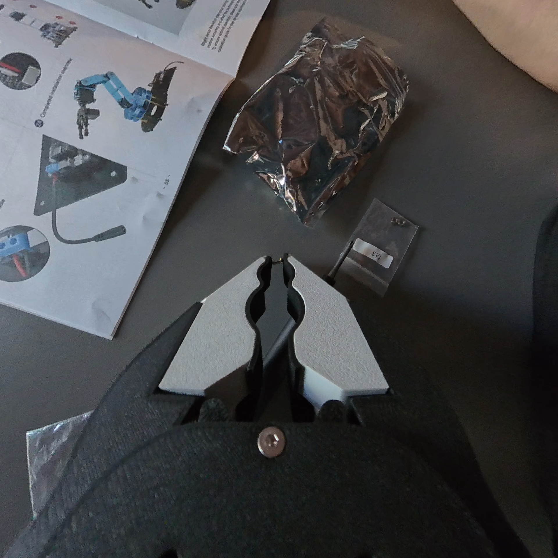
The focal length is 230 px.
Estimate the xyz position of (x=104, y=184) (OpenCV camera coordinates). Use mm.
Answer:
(-113, -61, 152)

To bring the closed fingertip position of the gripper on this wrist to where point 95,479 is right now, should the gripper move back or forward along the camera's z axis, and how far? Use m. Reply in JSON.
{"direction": "back", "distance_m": 0.105}

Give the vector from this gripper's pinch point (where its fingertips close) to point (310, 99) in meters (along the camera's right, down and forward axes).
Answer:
(0.022, -0.106, 0.004)

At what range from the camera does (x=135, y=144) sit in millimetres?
156

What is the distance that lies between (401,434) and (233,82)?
0.236 m

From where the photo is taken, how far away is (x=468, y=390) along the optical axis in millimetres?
161

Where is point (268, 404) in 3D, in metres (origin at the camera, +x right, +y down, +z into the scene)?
(-0.007, 0.077, 0.144)

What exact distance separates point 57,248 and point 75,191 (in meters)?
0.038

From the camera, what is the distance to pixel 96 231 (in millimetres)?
148

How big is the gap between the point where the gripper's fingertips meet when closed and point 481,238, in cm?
16.2

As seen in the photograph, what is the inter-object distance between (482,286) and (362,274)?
3.71 inches

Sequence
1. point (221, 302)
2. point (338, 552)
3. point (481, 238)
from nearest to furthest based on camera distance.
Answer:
point (338, 552)
point (221, 302)
point (481, 238)

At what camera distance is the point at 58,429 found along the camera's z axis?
0.424 ft

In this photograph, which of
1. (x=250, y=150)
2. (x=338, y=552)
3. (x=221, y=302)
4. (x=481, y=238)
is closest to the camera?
(x=338, y=552)

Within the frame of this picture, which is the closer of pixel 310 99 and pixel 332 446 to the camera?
pixel 332 446

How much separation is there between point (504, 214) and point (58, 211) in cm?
32.4

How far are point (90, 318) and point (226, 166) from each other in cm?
13.2

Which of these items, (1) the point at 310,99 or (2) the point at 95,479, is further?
(1) the point at 310,99

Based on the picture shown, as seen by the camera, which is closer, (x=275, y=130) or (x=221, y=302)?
(x=221, y=302)

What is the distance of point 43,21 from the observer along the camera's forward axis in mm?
158

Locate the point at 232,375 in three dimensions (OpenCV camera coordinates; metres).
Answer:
(-0.013, 0.028, 0.068)

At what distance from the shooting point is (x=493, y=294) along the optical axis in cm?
17.6

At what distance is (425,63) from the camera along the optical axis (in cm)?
20.6

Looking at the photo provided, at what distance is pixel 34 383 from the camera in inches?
5.19

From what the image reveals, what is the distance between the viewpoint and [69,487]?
0.047m

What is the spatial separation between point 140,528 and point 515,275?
0.254 meters

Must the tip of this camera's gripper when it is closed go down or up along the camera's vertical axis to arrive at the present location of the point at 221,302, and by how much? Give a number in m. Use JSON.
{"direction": "down", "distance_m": 0.024}
